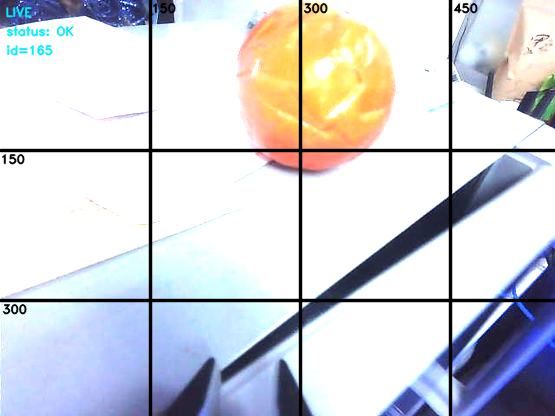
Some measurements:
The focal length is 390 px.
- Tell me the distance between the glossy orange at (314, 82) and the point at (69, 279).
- 11 centimeters
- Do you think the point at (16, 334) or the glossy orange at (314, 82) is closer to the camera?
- The point at (16, 334)
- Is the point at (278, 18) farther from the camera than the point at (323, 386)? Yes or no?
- Yes
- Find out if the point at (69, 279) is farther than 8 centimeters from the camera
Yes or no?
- Yes
